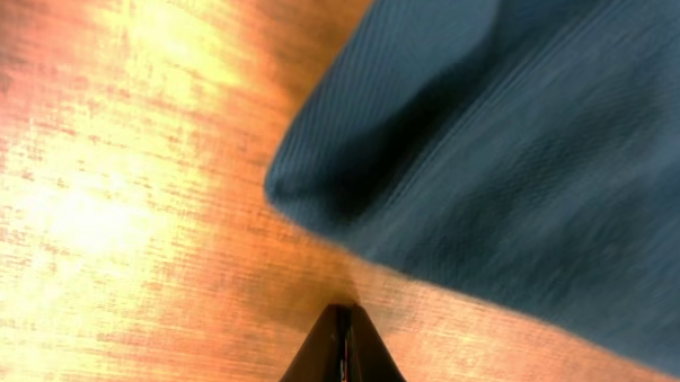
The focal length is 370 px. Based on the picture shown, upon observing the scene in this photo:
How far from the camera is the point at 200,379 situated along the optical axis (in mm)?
98

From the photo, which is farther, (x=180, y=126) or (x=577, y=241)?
(x=577, y=241)

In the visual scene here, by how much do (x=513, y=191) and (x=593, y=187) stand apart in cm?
2.2

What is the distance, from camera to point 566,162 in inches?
3.36

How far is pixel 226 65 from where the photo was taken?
0.068 meters

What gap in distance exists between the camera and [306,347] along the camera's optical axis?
2.77 inches

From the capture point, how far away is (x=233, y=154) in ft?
0.246

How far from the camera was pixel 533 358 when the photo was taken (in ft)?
0.365

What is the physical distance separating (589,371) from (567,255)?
5.1cm

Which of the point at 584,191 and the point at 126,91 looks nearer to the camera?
the point at 126,91

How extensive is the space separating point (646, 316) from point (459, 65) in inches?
3.97

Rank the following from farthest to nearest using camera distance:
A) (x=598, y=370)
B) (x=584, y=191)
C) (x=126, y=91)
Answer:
(x=598, y=370) → (x=584, y=191) → (x=126, y=91)

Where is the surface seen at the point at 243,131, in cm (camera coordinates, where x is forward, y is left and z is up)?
(7.3, 1.9, 1.2)

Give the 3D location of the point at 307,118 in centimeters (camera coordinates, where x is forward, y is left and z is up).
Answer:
(7.3, 0.6, 1.4)

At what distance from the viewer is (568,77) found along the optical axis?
0.077 meters

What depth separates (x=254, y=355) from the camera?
0.097 m

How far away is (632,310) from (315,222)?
10.1cm

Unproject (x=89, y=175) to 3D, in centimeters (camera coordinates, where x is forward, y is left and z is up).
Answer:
(7.3, 5.0, 0.3)

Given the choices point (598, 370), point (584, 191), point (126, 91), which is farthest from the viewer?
point (598, 370)

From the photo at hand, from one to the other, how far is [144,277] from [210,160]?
0.033 meters

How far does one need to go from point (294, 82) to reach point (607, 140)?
0.241 feet

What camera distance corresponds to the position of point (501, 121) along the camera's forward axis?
78mm
